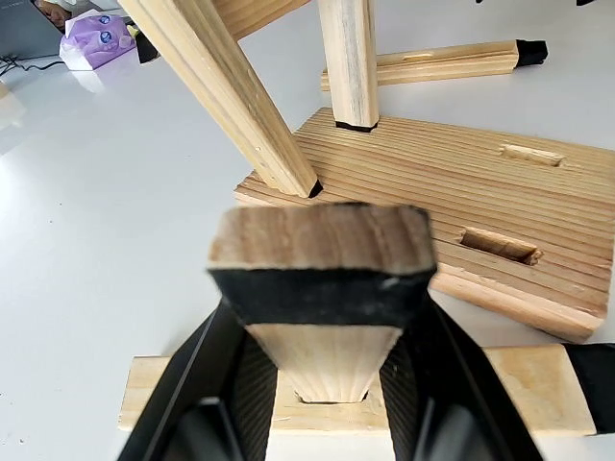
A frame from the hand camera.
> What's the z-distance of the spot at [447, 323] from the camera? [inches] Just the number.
3
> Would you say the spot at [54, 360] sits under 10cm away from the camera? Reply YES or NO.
NO
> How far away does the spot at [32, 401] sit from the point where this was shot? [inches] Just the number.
7
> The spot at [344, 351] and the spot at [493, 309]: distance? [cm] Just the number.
13
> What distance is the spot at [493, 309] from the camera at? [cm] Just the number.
16
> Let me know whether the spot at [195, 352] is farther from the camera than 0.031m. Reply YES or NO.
YES
